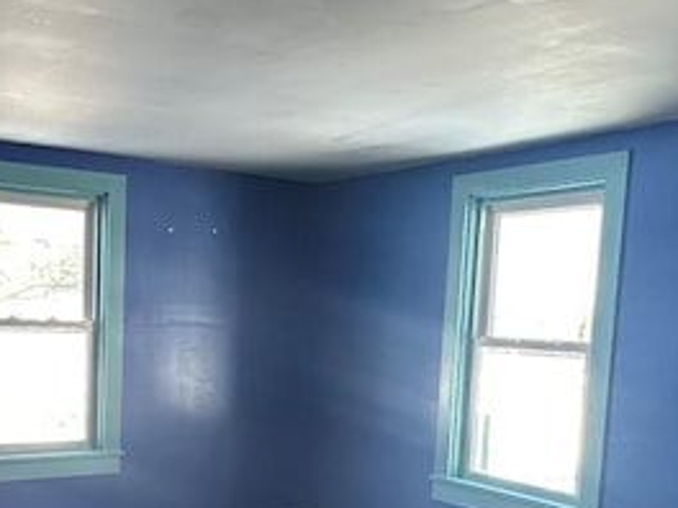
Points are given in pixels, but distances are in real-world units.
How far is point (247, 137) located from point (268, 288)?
4.66 ft

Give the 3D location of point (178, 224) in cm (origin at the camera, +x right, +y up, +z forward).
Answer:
(-95, 16, 489)

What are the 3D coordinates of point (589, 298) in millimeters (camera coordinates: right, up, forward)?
(1095, -229, 3966)

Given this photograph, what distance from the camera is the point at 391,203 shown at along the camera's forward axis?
492 centimetres

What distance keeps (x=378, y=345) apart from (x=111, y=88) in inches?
91.6

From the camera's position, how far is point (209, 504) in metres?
4.97

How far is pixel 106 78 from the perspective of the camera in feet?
10.1

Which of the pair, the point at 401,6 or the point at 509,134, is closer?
the point at 401,6

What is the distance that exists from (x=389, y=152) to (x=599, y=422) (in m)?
1.66

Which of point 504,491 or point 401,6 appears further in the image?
point 504,491

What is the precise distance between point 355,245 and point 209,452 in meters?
1.54

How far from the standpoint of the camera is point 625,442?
370 cm

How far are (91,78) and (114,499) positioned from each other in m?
2.54

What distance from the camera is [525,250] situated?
14.3 feet

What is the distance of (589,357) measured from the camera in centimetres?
388

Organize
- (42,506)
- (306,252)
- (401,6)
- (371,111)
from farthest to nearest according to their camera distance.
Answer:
(306,252)
(42,506)
(371,111)
(401,6)

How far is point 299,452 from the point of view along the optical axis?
17.6ft

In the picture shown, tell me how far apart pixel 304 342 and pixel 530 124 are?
2.17m

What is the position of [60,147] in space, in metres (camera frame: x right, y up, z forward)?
(-1.47, 0.55, 4.37)

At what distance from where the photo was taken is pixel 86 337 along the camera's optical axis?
454 cm

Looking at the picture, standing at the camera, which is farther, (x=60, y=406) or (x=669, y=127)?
(x=60, y=406)

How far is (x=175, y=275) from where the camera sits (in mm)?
4875

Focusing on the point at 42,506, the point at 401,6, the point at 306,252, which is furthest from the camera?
the point at 306,252
